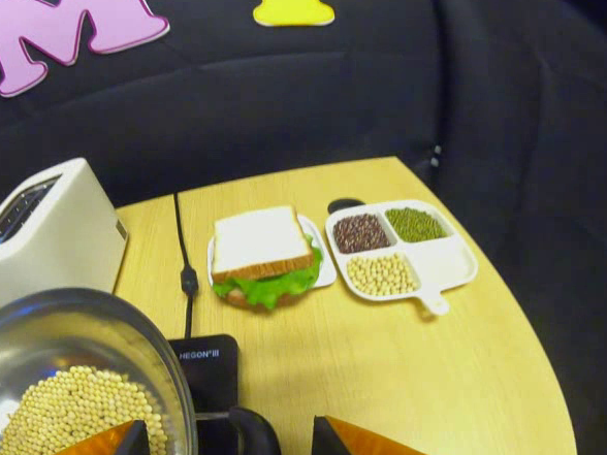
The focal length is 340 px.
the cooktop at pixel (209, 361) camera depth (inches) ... 9.2
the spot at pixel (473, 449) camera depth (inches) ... 7.4
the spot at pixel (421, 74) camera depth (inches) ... 26.7
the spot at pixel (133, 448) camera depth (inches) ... 3.5
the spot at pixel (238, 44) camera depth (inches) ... 20.7
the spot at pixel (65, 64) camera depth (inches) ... 16.6
